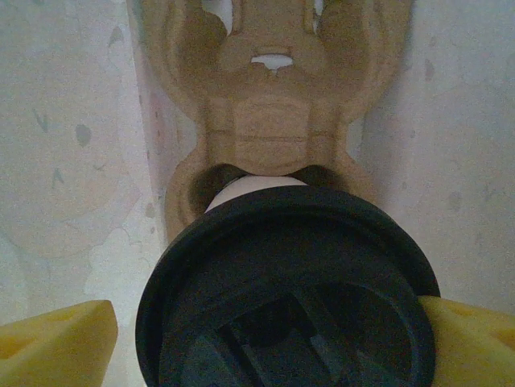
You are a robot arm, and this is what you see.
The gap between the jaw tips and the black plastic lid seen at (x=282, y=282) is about 2 centimetres.
